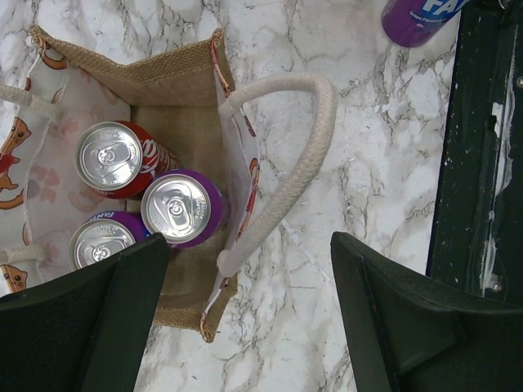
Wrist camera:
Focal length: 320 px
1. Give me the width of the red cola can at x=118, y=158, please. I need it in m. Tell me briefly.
0.063 m
